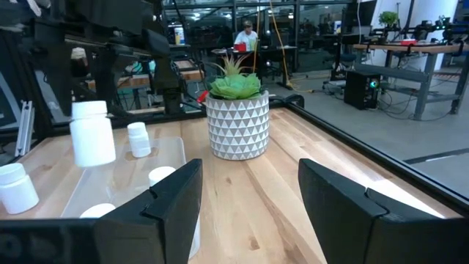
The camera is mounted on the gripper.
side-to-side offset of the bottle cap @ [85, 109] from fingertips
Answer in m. Around 0.167 m to the left.
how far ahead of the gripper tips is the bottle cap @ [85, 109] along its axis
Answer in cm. About 14.6 cm.
